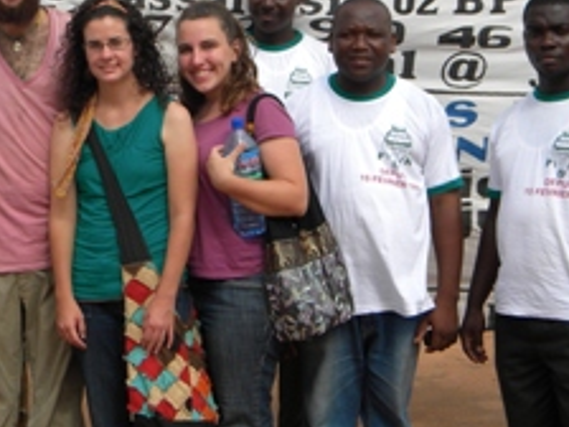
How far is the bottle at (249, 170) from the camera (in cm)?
382.0
